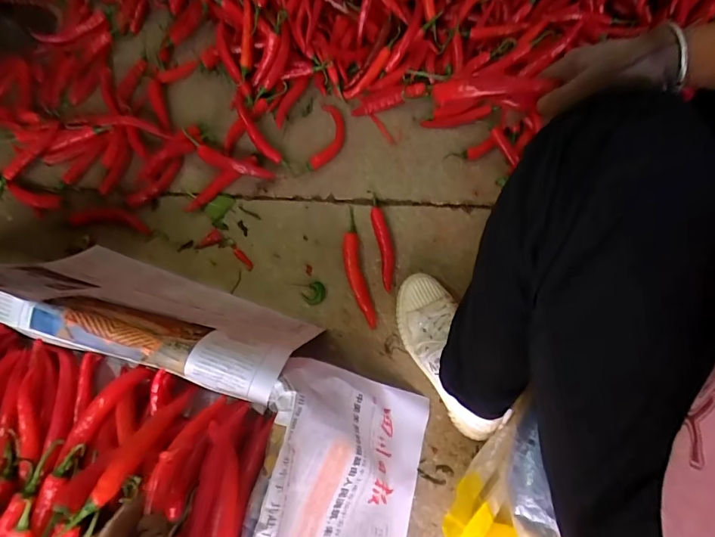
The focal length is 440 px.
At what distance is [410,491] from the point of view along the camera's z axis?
1.888 feet

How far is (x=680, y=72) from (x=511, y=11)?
0.53 metres

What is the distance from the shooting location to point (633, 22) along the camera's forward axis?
76.7 cm

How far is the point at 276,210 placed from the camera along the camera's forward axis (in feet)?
2.30

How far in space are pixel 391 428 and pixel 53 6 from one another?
0.93m

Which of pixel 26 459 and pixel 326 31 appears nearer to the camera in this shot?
pixel 26 459

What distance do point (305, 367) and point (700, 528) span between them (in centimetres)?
34.2

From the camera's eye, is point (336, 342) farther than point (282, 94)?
No

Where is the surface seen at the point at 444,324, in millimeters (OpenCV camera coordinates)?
(117, 76, 597)

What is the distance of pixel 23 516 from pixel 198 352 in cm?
19.7

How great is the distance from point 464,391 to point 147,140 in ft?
1.99

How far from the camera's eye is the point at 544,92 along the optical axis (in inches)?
16.17

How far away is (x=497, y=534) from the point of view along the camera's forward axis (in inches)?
20.27

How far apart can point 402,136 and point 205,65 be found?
36.6 centimetres

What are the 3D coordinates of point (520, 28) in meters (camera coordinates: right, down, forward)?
(0.278, -0.410, 0.758)

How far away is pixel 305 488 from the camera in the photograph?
17.98 inches

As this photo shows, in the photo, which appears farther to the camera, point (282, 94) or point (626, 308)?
point (282, 94)

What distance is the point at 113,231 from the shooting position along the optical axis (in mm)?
673

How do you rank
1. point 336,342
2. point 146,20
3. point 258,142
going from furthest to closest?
point 146,20, point 258,142, point 336,342

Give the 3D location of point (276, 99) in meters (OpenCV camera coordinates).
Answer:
(-0.135, -0.281, 0.740)

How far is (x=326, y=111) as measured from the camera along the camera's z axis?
2.517ft

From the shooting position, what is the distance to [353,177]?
2.391 ft

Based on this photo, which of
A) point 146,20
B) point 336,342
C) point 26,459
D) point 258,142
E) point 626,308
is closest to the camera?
point 626,308
